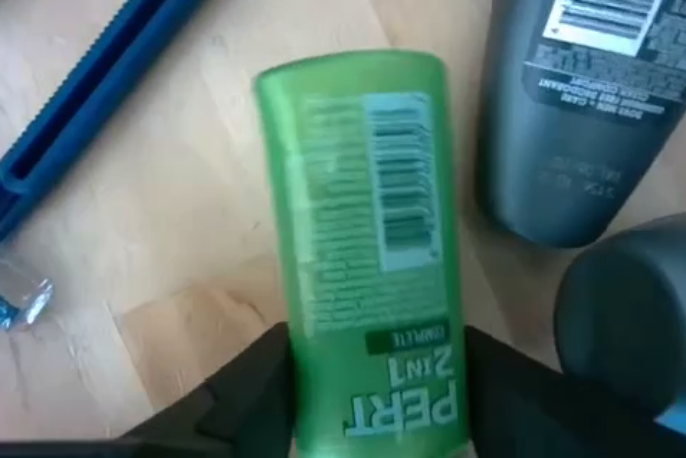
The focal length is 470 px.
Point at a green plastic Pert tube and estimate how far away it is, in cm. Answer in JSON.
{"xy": [367, 245], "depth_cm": 8.1}
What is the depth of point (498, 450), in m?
0.083
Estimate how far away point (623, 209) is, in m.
0.102
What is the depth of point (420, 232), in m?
0.083
